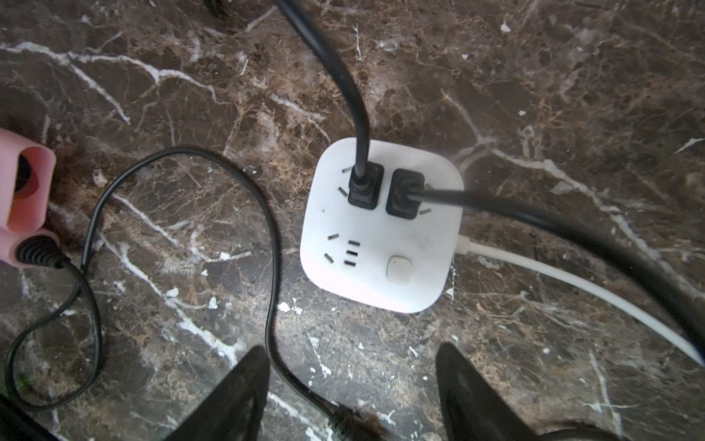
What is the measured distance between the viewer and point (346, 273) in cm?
16.1

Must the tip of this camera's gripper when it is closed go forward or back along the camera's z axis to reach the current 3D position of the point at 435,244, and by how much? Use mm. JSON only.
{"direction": "forward", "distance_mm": 58}

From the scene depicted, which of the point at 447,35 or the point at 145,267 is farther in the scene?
the point at 145,267

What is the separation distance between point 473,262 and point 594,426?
12.9 cm

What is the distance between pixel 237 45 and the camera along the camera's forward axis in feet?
0.661

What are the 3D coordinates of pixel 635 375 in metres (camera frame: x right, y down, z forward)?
(0.190, 0.097, 0.164)

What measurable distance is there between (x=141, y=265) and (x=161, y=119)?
0.120 metres

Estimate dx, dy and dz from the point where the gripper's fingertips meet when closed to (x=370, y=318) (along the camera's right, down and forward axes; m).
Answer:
(0.014, 0.020, 0.094)

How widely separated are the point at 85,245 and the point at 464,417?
0.306 metres

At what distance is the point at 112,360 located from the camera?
22.5 centimetres

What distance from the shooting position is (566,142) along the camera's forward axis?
6.62 inches

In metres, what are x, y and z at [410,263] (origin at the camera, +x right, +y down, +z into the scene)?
(0.037, 0.025, 0.154)

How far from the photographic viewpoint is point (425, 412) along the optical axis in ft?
0.605

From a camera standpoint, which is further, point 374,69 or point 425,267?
point 374,69

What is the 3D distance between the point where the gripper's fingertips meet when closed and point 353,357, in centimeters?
10.8

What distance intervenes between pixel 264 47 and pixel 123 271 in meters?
0.220

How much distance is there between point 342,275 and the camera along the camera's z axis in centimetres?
16.2

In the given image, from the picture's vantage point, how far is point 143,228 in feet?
0.712

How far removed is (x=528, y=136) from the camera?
17.2 cm

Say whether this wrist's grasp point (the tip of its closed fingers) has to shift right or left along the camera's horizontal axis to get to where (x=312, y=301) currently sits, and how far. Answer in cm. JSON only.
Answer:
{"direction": "left", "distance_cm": 3.1}

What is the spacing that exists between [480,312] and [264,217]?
0.178 meters

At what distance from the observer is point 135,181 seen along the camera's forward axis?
21.8 cm

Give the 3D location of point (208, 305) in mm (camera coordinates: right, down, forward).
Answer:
(-122, 68, 209)

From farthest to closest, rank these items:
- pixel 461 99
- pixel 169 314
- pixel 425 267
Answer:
pixel 169 314 → pixel 461 99 → pixel 425 267

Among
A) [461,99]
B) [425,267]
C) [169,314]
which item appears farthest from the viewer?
[169,314]

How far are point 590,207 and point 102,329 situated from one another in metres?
0.407
